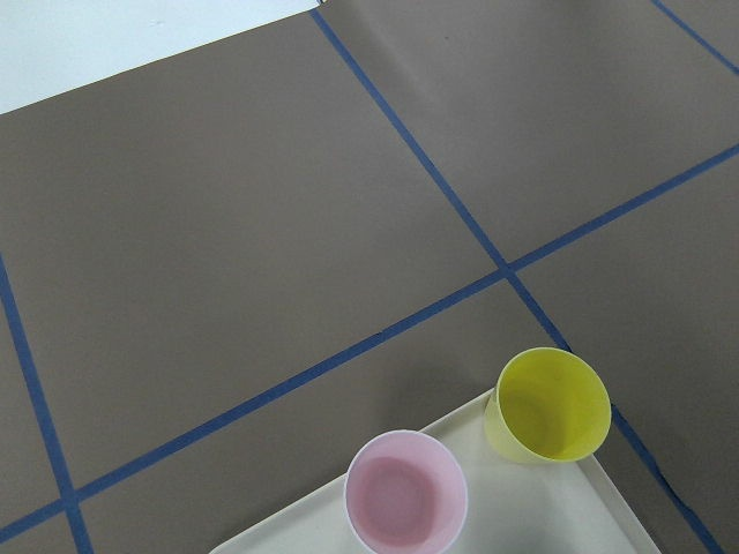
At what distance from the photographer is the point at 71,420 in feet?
1.378

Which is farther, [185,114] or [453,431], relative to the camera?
[185,114]

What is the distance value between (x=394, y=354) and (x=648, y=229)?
0.282m

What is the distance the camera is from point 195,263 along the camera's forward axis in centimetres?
48.5

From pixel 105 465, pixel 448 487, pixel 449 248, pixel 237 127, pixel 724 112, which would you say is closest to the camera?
pixel 448 487

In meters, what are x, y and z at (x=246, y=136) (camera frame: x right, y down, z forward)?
(-0.127, -0.147, 0.551)

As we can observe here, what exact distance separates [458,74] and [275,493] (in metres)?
0.471

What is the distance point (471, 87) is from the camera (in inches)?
23.40

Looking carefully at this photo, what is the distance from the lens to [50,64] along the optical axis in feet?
2.368

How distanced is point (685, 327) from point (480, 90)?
1.046 ft

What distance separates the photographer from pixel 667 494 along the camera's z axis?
0.414 m

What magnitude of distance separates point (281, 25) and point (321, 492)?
51.1cm

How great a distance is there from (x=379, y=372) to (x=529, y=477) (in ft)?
0.464

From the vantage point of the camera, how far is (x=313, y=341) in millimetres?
457

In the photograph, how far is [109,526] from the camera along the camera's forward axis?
0.388 meters

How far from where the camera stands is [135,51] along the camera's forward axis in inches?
29.06

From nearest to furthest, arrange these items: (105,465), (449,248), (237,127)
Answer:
(105,465), (449,248), (237,127)

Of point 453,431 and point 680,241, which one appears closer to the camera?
point 453,431

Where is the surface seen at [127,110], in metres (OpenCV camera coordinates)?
(-0.253, -0.178, 0.560)

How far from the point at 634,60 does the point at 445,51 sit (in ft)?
0.729

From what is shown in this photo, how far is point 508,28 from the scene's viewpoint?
0.639 meters

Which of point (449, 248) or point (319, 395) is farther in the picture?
point (449, 248)

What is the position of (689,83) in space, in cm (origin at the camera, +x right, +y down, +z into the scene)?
(36.6, -22.5, 61.2)
